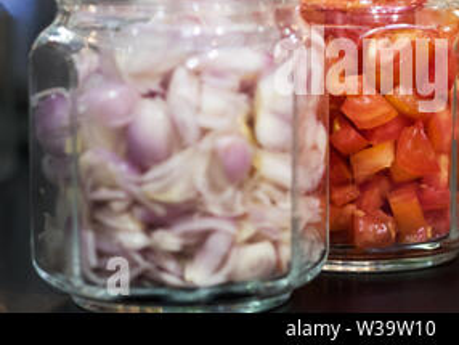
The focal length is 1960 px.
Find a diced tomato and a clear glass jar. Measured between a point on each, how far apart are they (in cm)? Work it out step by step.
Diced tomato: pixel (368, 111), depth ≈ 68.4 cm
Clear glass jar: pixel (175, 100), depth ≈ 62.8 cm
Gap across the image ≈ 6.2 cm
Depth gap = 68.4 − 62.8 = 5.6 cm
Total distance = √(gap across the image² + depth gap²) = √(6.2² + 5.6²) = 8.4 cm
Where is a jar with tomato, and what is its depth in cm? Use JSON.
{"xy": [394, 56], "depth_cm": 68.8}
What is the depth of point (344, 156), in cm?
69.3
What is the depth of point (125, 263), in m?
0.637
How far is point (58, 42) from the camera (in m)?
0.657
